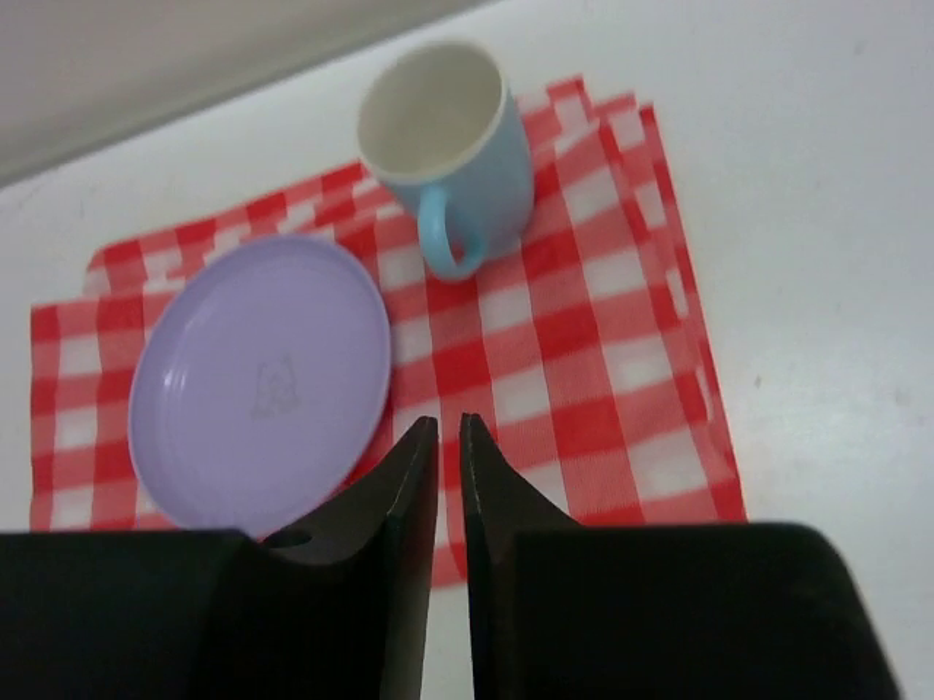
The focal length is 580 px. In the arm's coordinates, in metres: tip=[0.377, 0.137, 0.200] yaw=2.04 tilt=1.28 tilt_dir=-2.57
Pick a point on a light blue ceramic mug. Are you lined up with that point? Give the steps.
Light blue ceramic mug: at (440, 127)
Spot straight below the gripper: (575, 508)
Offset right in the image ≈ -0.042 m
Offset up in the image ≈ 0.192 m
Image right, in the arm's axes = (cos(yaw), sin(yaw)) = (cos(2.04), sin(2.04)) = (-0.452, 0.892)
Image up, in the arm's axes = (-sin(yaw), cos(yaw)) = (-0.892, -0.452)
Move = offset right · image right + offset up · image up = -0.042 · (-0.452, 0.892) + 0.192 · (-0.892, -0.452) = (-0.152, -0.124) m
Target = tip + move = (0.377, 0.137) + (-0.152, -0.124) = (0.225, 0.013) m
Distance to move = √((-0.152)² + (-0.124)²) = 0.196 m
Lined up (within 0.02 m)? 0.196 ≥ 0.02, so no
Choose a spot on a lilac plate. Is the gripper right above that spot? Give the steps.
Lilac plate: at (260, 379)
Spot straight below the gripper: (575, 508)
Offset right in the image ≈ -0.200 m
Offset up in the image ≈ 0.092 m
Image right, in the arm's axes = (cos(yaw), sin(yaw)) = (cos(2.04), sin(2.04)) = (-0.452, 0.892)
Image up, in the arm's axes = (-sin(yaw), cos(yaw)) = (-0.892, -0.452)
Move = offset right · image right + offset up · image up = -0.200 · (-0.452, 0.892) + 0.092 · (-0.892, -0.452) = (0.008, -0.220) m
Target = tip + move = (0.377, 0.137) + (0.008, -0.220) = (0.385, -0.083) m
Distance to move = √(0.008² + (-0.220)²) = 0.220 m
Lined up (within 0.02 m)? 0.220 ≥ 0.02, so no
